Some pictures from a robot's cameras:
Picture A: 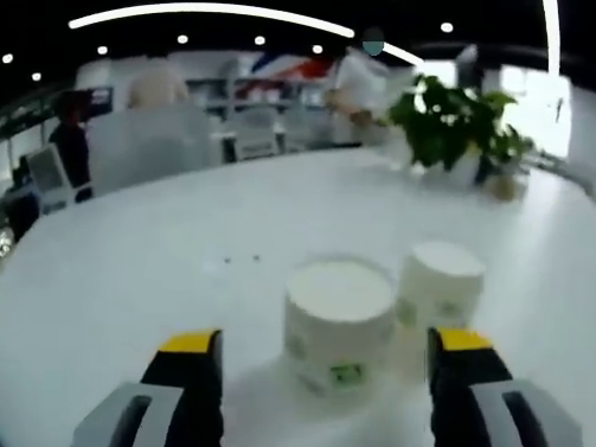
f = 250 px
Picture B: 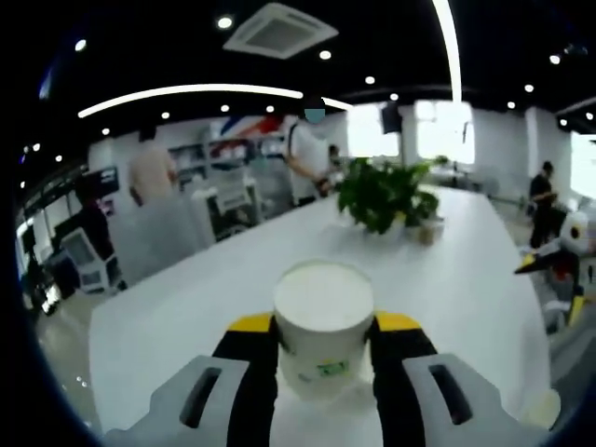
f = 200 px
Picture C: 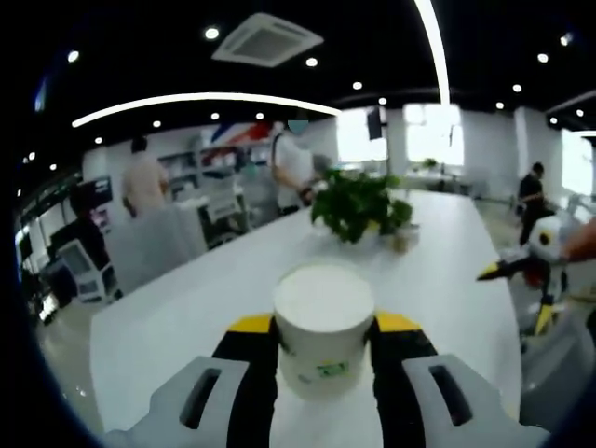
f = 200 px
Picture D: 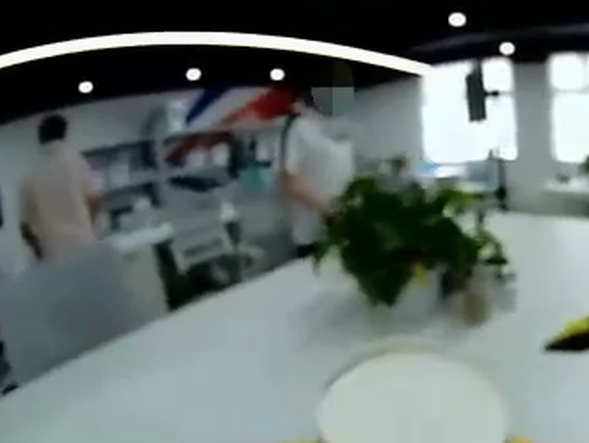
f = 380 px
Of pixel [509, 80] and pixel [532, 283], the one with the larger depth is pixel [509, 80].
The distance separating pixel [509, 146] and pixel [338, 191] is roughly 178.8 inches.
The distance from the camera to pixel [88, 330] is 36.4 inches.
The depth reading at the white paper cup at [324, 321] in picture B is 3.1 inches.
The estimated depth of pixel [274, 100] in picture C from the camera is 139.6 inches.
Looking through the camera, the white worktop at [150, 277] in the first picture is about 10.0 inches away.
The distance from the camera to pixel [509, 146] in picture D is 194.2 inches.
